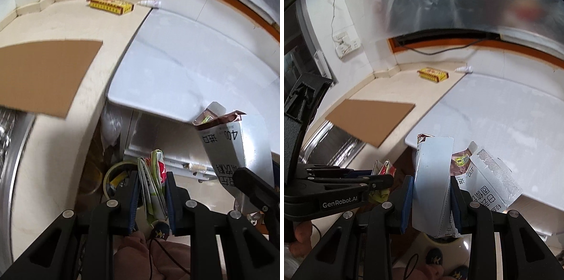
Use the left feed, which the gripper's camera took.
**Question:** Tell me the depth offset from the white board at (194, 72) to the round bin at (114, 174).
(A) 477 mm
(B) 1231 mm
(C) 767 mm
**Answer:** (A) 477 mm

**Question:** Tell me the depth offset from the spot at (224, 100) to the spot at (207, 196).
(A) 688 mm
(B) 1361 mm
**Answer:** (A) 688 mm

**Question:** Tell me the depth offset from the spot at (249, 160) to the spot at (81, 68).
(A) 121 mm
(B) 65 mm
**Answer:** (A) 121 mm

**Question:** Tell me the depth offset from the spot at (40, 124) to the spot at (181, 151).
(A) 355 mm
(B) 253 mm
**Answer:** (B) 253 mm

